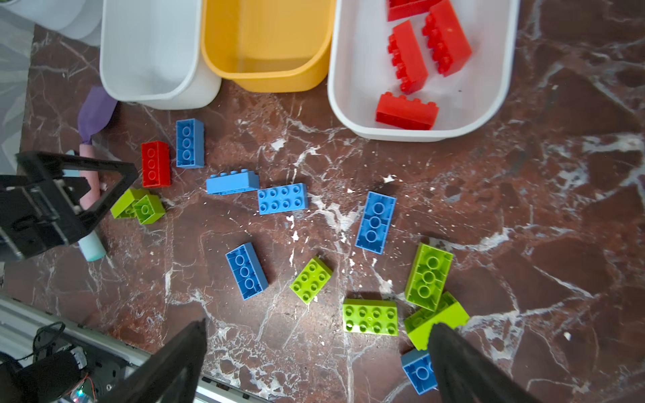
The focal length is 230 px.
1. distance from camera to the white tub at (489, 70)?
Depth: 22.5 cm.
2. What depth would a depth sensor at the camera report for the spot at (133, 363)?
Around 37.4 cm.
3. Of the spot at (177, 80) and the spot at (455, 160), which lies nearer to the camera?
The spot at (455, 160) sits closer.
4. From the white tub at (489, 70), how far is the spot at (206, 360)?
My estimate is 49.6 cm.
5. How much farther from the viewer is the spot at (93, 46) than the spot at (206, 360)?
That's about 6.4 cm.
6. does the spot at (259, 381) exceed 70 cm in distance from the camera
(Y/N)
N
